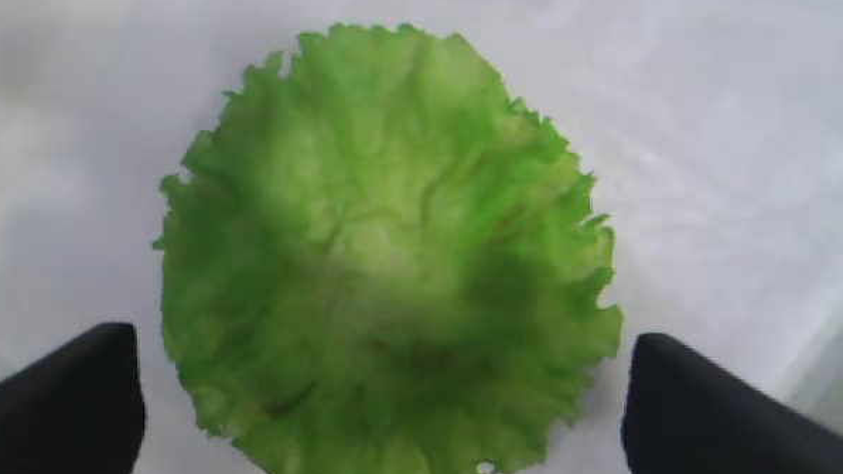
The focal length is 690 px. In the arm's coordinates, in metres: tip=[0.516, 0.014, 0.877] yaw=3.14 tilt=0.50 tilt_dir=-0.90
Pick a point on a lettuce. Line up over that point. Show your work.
Lettuce: at (386, 261)
Where the gripper would land: (449, 330)
Offset right in the picture ≈ -0.016 m
Offset up in the picture ≈ 0.016 m
Picture right, in the arm's axes = (cos(yaw), sin(yaw)) = (cos(3.14), sin(3.14)) = (-1.000, 0.002)
Picture up, in the arm's axes = (-sin(yaw), cos(yaw)) = (-0.002, -1.000)
Move = offset right × picture right + offset up × picture up = -0.016 × (-1.000, 0.002) + 0.016 × (-0.002, -1.000) = (0.016, -0.016) m
Target = tip + move = (0.516, 0.014) + (0.016, -0.016) = (0.532, -0.002) m
Distance to move = √(0.016² + (-0.016)²) = 0.023 m
Already lined up (within 0.02 m)? 0.023 ≥ 0.02, so no
